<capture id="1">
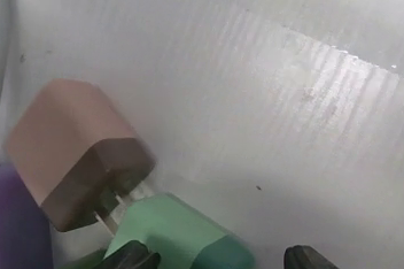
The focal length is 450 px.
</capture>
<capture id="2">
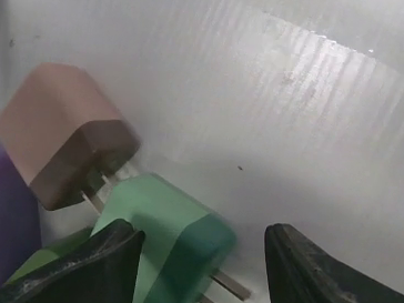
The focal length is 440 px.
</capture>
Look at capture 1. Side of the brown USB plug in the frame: left.
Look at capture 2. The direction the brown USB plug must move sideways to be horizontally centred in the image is right.
